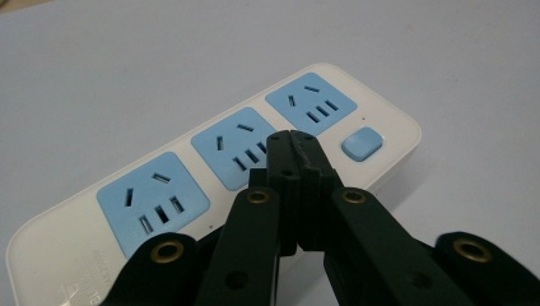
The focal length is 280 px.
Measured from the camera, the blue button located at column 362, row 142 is 0.120 metres away.
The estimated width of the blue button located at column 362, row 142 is 0.012 metres.
